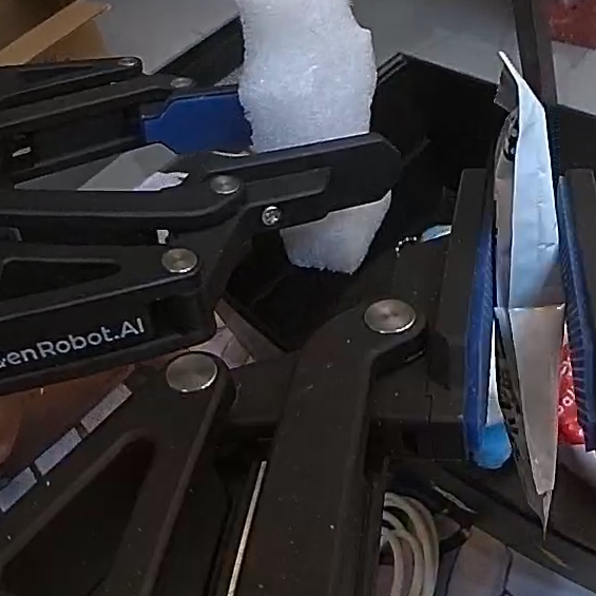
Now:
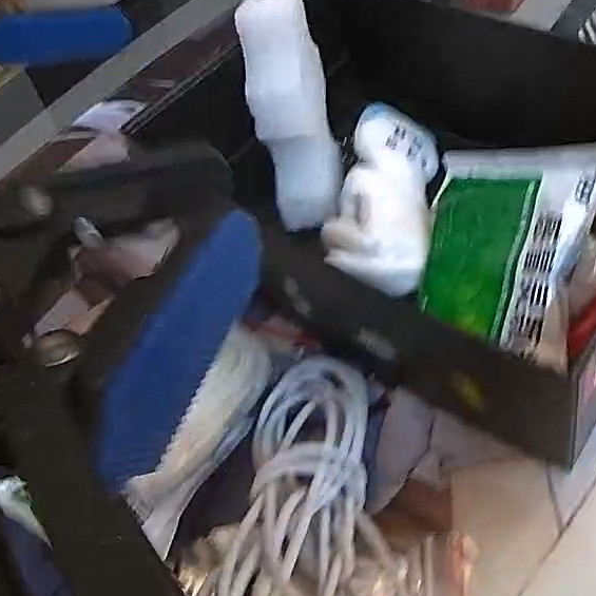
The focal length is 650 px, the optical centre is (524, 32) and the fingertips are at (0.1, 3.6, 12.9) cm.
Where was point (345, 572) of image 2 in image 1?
out of view
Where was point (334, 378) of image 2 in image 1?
[402, 516]
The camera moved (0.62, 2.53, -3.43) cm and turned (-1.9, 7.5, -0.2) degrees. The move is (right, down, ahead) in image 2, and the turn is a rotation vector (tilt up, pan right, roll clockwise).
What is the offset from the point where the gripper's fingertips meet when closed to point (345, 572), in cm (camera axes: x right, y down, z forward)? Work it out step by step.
Same point in image 1: out of view, so can't triangulate
Estimated depth ≈ 12.2 cm
Right of the camera ≈ -4.8 cm
Down from the camera ≈ 14.3 cm
From the fingertips = (right, down, depth) - fingertips = (-4.8, 14.3, 12.2) - (0.1, 3.6, 12.9) = (-4.9, 10.7, -0.7) cm
Would the fingertips close on that exact spot? no
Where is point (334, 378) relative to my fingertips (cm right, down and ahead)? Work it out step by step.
Same point in image 1: (402, 516)
Lens distortion: too large to triangulate
Estimated depth ≈ 18.5 cm
Right of the camera ≈ -6.2 cm
Down from the camera ≈ 11.4 cm
From the fingertips = (right, down, depth) - fingertips = (-6.2, 11.4, 18.5) - (0.1, 3.6, 12.9) = (-6.3, 7.8, 5.6) cm
Would the fingertips close on that exact spot? no
